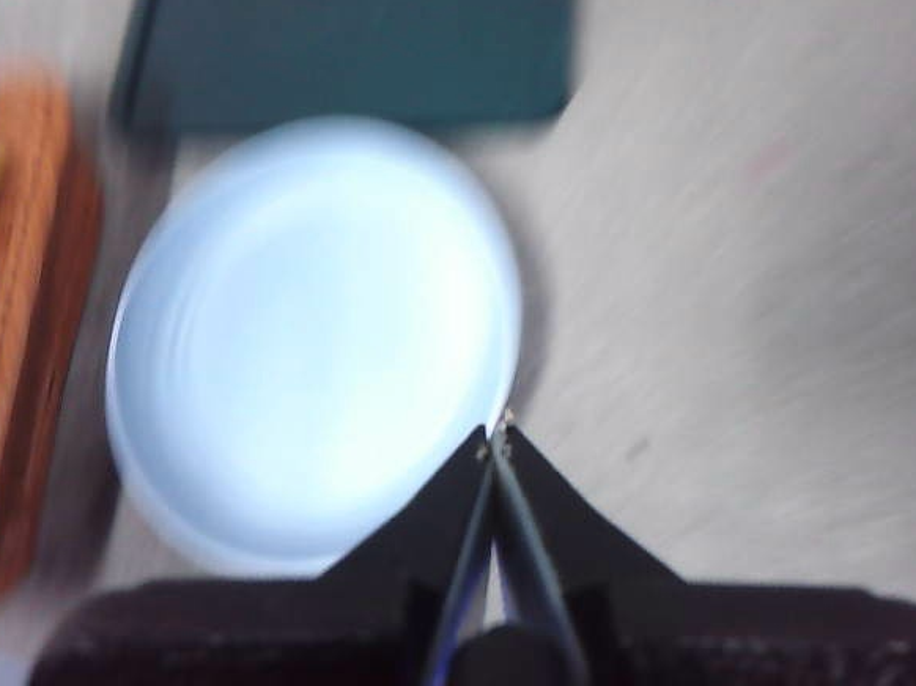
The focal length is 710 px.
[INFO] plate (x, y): 312,326
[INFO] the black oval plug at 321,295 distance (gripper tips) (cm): No black oval plug in view.
